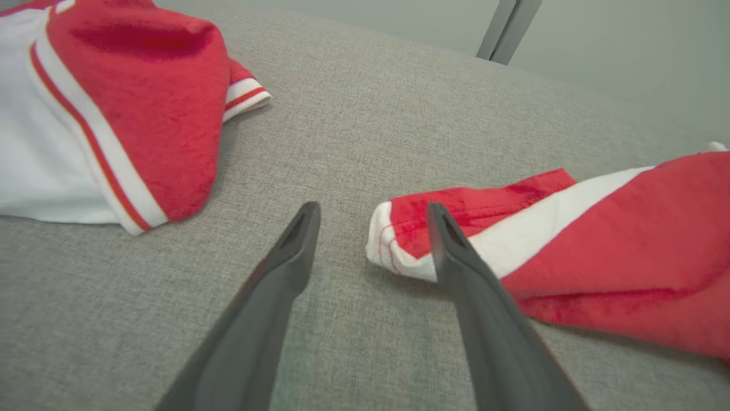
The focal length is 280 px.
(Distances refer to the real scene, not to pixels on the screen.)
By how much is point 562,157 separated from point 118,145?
27.3 centimetres

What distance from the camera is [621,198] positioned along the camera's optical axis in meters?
0.141

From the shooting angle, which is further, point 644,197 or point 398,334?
point 644,197

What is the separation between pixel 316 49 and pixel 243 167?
161 millimetres

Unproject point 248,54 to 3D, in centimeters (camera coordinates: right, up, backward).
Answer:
(-9.9, 12.2, -23.5)

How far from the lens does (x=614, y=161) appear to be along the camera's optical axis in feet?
0.720

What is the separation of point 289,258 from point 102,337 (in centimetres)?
9.1

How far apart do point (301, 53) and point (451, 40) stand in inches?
18.28

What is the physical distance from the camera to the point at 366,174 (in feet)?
0.546

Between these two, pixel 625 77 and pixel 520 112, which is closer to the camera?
pixel 520 112

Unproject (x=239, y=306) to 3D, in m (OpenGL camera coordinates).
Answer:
(-0.029, -0.026, -0.065)

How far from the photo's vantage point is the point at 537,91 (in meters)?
0.288

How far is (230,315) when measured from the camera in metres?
0.063

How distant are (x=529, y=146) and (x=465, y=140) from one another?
54 millimetres

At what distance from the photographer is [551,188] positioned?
0.160m

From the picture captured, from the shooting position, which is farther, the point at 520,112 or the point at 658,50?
the point at 658,50

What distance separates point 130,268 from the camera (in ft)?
0.385

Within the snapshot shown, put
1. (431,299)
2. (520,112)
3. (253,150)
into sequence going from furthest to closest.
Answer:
(520,112), (253,150), (431,299)

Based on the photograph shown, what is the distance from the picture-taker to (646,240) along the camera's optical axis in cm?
12.6

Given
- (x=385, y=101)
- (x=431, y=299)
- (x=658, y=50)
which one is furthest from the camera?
(x=658, y=50)

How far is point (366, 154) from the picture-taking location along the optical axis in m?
0.177

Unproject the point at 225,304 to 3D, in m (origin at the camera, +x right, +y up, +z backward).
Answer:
(-0.058, -0.045, -0.115)

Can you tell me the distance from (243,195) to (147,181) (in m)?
0.041
